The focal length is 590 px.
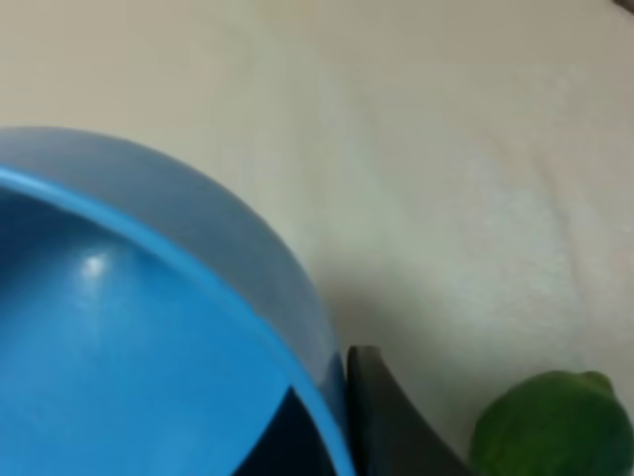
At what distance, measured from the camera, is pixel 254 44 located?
265 mm

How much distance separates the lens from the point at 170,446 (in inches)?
5.66

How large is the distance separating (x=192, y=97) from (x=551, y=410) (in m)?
0.204

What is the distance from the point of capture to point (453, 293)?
287 millimetres

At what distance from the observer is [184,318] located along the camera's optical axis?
13.9cm

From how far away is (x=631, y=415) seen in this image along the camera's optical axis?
0.304 meters

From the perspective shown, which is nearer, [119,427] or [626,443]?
[119,427]

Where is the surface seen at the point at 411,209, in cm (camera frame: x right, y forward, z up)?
(4.6, 28.0, 1.5)

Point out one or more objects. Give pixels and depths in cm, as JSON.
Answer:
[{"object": "bowl", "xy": [150, 328], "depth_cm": 14.1}, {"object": "lime", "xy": [555, 427], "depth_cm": 24.7}]

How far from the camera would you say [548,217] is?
0.287 metres

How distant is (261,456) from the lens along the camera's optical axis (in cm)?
8.1

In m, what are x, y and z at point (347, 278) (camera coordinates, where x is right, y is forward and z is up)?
(0.015, 0.281, -0.017)

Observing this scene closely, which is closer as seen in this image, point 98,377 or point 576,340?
point 98,377

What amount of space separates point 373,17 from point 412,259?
0.111 m

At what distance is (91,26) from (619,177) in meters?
0.251

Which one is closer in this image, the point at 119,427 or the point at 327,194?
the point at 119,427

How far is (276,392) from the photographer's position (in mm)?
138

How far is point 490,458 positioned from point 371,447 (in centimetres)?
19.4
